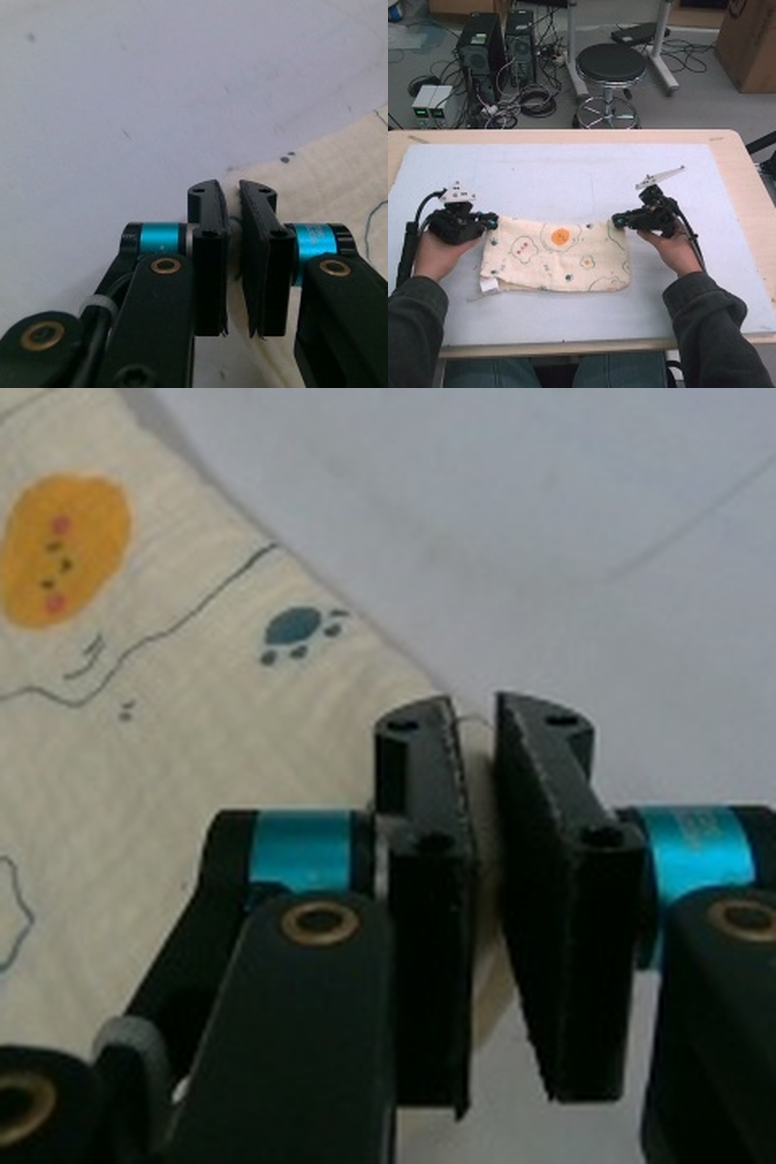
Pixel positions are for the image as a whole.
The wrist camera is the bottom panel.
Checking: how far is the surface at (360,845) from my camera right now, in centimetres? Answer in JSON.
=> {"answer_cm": 8.2}
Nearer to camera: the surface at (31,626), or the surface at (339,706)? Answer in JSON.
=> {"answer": "surface at (339,706)"}
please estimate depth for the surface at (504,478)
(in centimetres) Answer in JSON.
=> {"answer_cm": 17.1}
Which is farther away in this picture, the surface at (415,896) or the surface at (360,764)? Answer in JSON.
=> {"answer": "surface at (360,764)"}
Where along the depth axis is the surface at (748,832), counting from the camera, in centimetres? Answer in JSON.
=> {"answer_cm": 8.1}
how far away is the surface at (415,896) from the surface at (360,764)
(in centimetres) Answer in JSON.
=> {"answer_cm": 5.3}
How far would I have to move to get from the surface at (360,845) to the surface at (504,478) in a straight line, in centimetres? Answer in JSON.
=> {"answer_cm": 11.2}
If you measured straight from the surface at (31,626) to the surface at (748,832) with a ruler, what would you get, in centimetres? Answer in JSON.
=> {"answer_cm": 14.4}
